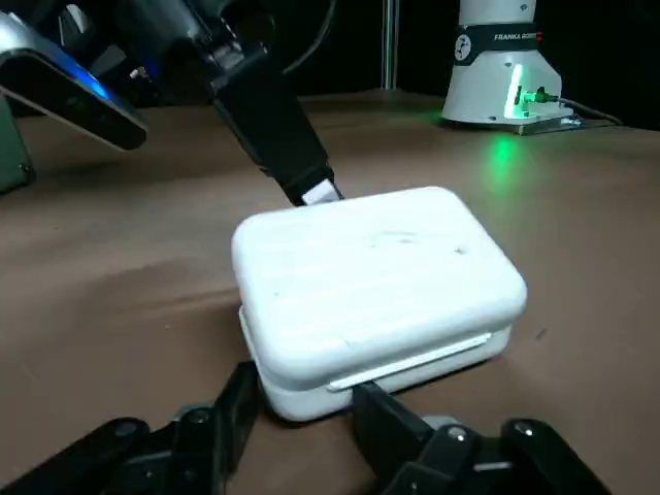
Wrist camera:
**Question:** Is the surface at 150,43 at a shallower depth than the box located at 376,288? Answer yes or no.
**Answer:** no

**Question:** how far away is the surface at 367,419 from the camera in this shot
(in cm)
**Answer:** 11.9 cm

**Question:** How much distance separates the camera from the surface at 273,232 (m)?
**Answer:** 0.161 m

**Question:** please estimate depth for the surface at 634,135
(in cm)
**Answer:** 57.3 cm

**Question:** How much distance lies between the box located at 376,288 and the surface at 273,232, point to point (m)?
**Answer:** 0.047 m

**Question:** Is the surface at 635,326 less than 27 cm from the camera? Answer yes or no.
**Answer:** yes

